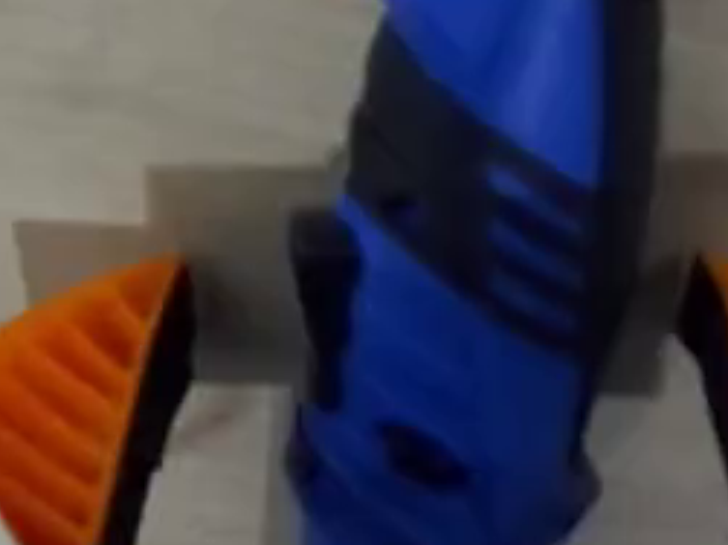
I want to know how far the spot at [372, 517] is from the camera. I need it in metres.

It's roughly 0.207 metres from the lens.

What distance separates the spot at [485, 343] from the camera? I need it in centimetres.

Somewhere near 17.7 centimetres.

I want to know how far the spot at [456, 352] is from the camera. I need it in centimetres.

17.2 centimetres, roughly.

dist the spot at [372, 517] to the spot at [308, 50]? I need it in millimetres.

Best guess: 90 millimetres.

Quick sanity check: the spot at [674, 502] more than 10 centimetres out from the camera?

Yes.

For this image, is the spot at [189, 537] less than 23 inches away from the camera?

Yes.

